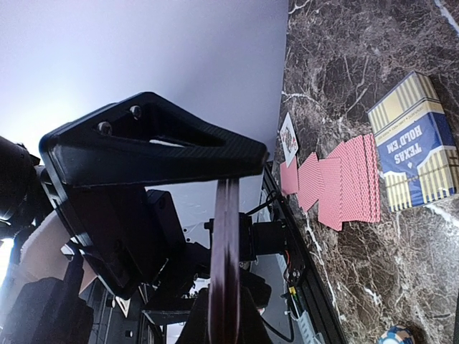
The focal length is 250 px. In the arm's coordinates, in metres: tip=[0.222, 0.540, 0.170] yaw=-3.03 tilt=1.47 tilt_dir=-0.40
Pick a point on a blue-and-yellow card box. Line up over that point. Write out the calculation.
Blue-and-yellow card box: pixel (413, 137)
Where the gripper would land: (453, 247)
Error right in the image ≈ -0.022 m
Error up in the image ≈ 0.078 m
Image right, in the arm's axes = (cos(yaw), sin(yaw)) = (cos(-3.03), sin(-3.03)) = (-0.994, -0.111)
Image up, in the arm's axes = (-sin(yaw), cos(yaw)) = (0.111, -0.994)
Move = error right · image right + error up · image up = -0.022 · (-0.994, -0.111) + 0.078 · (0.111, -0.994) = (0.031, -0.075) m
Target = tip + move = (0.222, 0.540) + (0.031, -0.075) = (0.253, 0.465) m
Length of the move = √(0.031² + (-0.075)²) = 0.081 m
Lined up already (within 0.02 m)? 0.081 ≥ 0.02, so no
